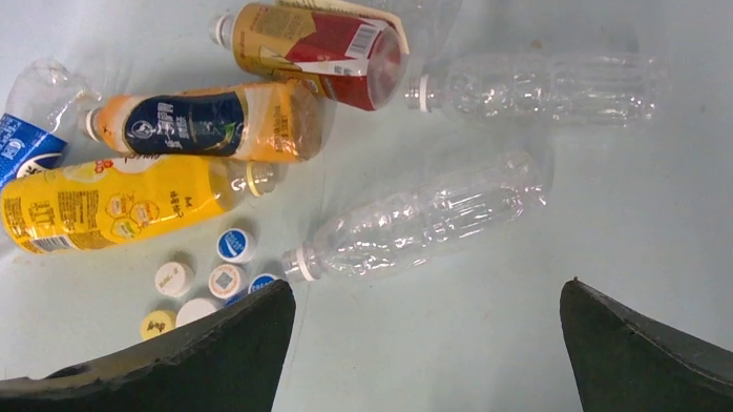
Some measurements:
In the image, the dark-blue label near (19,151) is, relative to the orange-yellow bottle near (254,120), on the left.
Left/right direction to push the dark-blue label near (19,151) to the white cap near (173,277): right.
The side of the image the yellow cap near (155,318) must move toward to reach the dark-blue label near (19,151) is the left.
The way the dark-blue label near (19,151) must go, vertically in the frame, to land at the yellow cap near (155,318) is down.
The vertical direction in the picture that takes the orange-yellow bottle near (254,120) to the yellow cap near (155,318) is down.
The answer for where the white cap near (173,277) is vertically in the image relative to the orange-yellow bottle near (254,120) is down.
